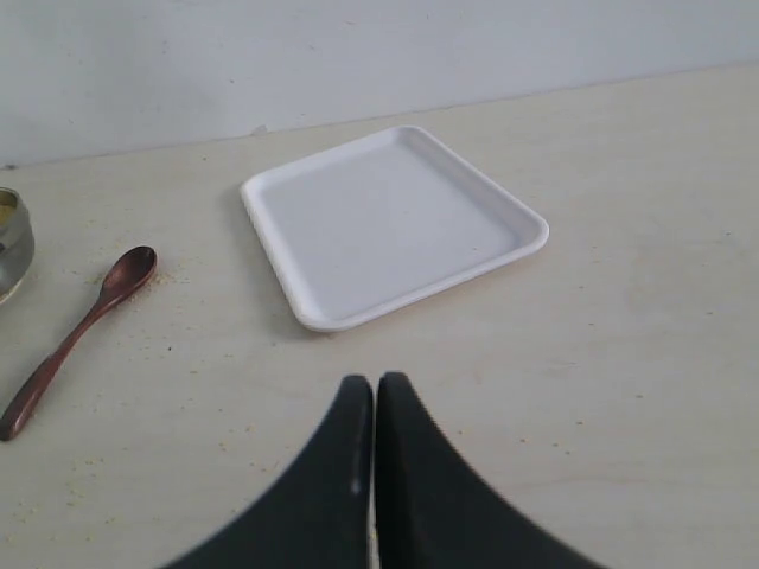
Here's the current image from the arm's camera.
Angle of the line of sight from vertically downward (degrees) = 52
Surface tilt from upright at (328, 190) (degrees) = 89
